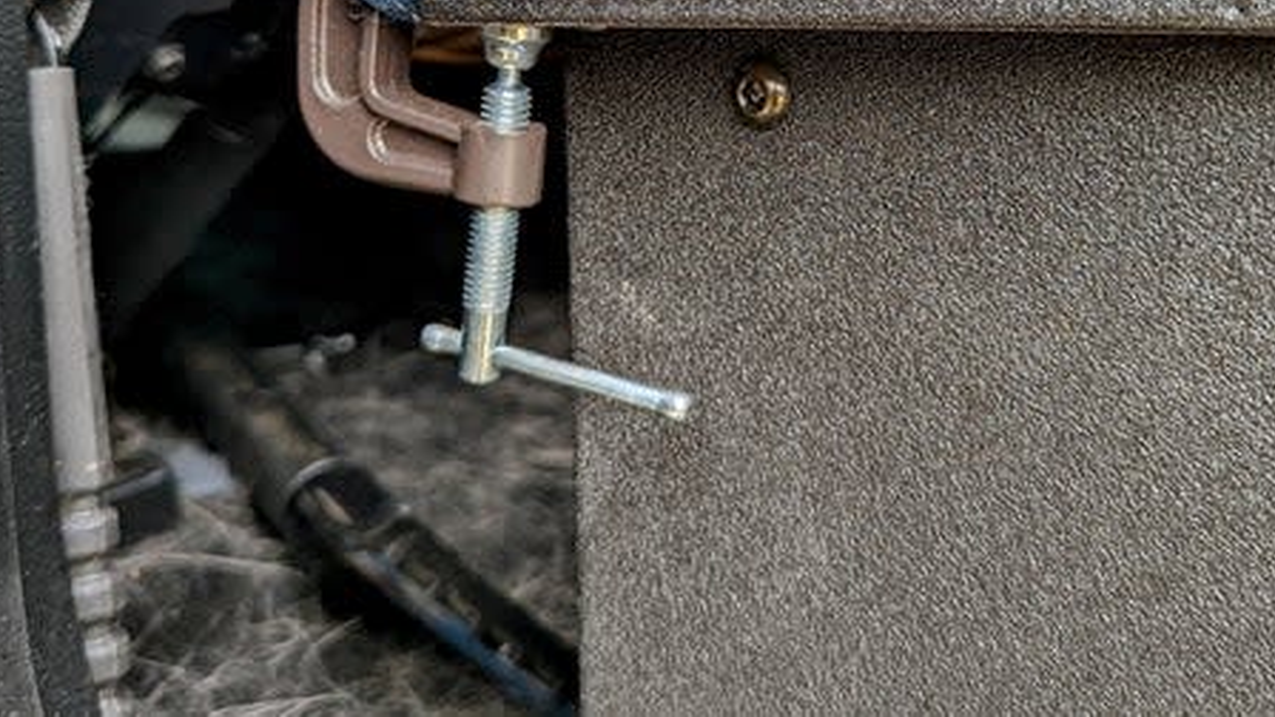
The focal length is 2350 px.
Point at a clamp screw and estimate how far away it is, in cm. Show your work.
Position in the image: (496, 220)
Opposite edges: (476, 382), (516, 27)
Size in pixels = sqrt((516 - 476)^2 + (382 - 27)^2) = 357 px
Actual size ≈ 7.5 cm
Depth = focal length * actual size / size in pixels = 2350 * 7.5 / 357 = 49.4 cm
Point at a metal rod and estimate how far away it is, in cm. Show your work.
Position in the image: (567, 374)
Opposite edges: (422, 334), (692, 411)
Size in pixels = sqrt((692 - 422)^2 + (411 - 334)^2) = 281 px
Actual size ≈ 5.9 cm
Depth = focal length * actual size / size in pixels = 2350 * 5.9 / 281 = 49.3 cm
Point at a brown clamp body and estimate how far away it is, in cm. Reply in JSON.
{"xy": [382, 69], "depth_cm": 50.7}
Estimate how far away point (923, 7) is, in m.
0.413
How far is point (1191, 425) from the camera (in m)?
0.425
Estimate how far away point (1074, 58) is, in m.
0.430
